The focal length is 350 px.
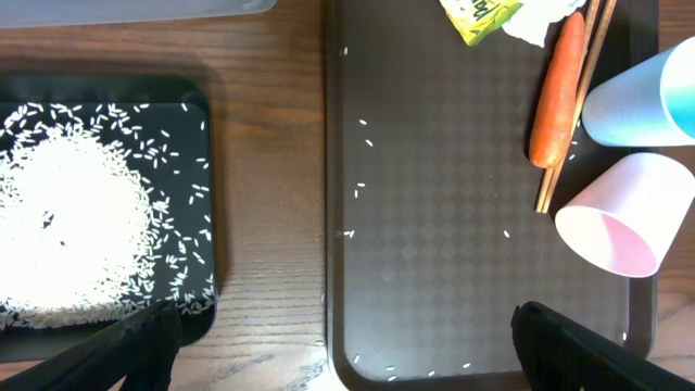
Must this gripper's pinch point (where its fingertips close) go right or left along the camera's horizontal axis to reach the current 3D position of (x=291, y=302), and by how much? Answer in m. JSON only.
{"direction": "left", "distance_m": 0.047}

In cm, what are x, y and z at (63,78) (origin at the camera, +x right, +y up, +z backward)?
(-21.1, 8.6, -25.7)

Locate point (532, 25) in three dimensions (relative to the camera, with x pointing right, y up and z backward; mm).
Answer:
(155, 145, -297)

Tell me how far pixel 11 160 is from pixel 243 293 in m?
0.193

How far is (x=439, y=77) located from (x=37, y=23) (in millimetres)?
311

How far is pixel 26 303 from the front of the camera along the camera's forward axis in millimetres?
256

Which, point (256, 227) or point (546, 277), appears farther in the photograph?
point (546, 277)

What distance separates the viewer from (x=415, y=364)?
11.83 inches

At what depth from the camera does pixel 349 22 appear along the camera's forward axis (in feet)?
0.949

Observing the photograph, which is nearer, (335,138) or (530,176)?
(335,138)

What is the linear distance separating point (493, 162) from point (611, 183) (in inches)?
3.53

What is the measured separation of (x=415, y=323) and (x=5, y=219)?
32.2 centimetres

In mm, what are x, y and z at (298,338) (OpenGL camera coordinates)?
(-43, -117, -288)

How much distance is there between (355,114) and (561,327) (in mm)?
238

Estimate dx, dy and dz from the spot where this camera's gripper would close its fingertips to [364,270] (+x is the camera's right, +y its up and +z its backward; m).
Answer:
(0.012, -0.028, -0.198)

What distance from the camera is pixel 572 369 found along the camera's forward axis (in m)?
0.072

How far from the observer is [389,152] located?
0.967ft

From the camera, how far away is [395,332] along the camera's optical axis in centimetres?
29.8

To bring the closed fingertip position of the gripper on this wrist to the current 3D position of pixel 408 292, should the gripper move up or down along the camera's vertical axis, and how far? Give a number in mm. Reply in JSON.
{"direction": "down", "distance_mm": 48}

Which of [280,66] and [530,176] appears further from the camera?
[530,176]

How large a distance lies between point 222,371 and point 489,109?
0.312m

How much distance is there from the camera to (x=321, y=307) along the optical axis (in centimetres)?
29.1

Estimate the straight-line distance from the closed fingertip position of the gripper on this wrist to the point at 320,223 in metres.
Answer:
0.197

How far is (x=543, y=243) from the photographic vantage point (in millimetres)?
316

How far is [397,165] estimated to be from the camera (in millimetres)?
296

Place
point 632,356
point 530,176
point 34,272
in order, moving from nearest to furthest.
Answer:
1. point 632,356
2. point 34,272
3. point 530,176

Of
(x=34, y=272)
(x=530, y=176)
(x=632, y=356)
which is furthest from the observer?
(x=530, y=176)
